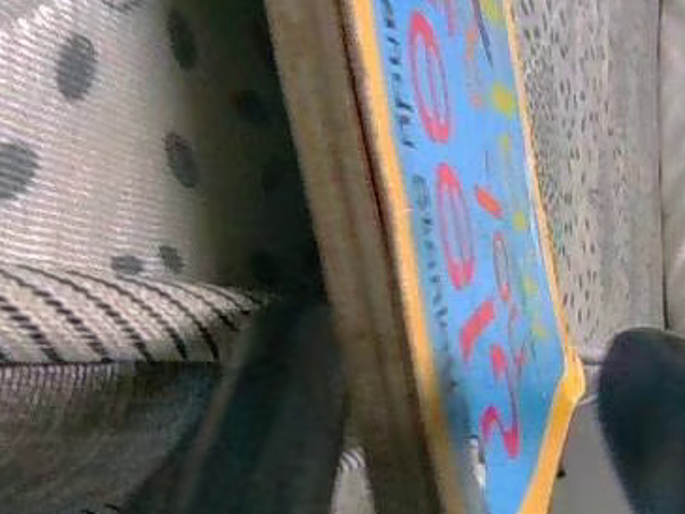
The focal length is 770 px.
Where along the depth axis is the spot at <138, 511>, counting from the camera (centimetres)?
6.7 cm.

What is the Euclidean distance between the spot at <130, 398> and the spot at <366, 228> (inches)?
1.3 in.

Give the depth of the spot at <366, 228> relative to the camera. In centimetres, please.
8.8 cm.

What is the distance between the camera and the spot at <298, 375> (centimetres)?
8.4 cm.

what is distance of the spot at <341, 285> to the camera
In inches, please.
3.5 in.

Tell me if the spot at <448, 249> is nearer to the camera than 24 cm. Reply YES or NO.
YES.

